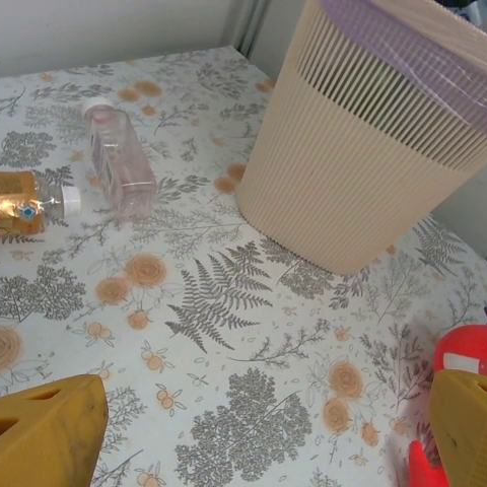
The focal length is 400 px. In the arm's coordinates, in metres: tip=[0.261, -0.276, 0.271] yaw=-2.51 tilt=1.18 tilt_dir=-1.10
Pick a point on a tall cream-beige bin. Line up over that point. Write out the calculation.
Tall cream-beige bin: at (398, 98)
Going straight down, the gripper lands: below the image
Error right in the image: about 0.123 m
Error up in the image: about 0.257 m
Image right, in the arm's axes = (cos(yaw), sin(yaw)) = (cos(-2.51), sin(-2.51)) = (-0.807, -0.590)
Image up, in the arm's axes = (-sin(yaw), cos(yaw)) = (0.590, -0.807)
Move = error right * image right + error up * image up = 0.123 * (-0.807, -0.590) + 0.257 * (0.590, -0.807) = (0.052, -0.280) m
Target = tip + move = (0.261, -0.276) + (0.052, -0.280) = (0.313, -0.556) m
Distance to move = sqrt(0.052^2 + (-0.280)^2) = 0.285 m
Lined up before moving (within 0.02 m)? 0.285 >= 0.02, so no
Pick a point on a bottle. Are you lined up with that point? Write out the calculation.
Bottle: at (120, 162)
Going straight down, the gripper lands: below the image
Error right in the image: about -0.081 m
Error up in the image: about 0.289 m
Image right, in the arm's axes = (cos(yaw), sin(yaw)) = (cos(-2.51), sin(-2.51)) = (-0.807, -0.590)
Image up, in the arm's axes = (-sin(yaw), cos(yaw)) = (0.590, -0.807)
Move = error right * image right + error up * image up = -0.081 * (-0.807, -0.590) + 0.289 * (0.590, -0.807) = (0.236, -0.185) m
Target = tip + move = (0.261, -0.276) + (0.236, -0.185) = (0.497, -0.461) m
Distance to move = sqrt(0.236^2 + (-0.185)^2) = 0.300 m
Lined up (within 0.02 m)? 0.300 >= 0.02, so no
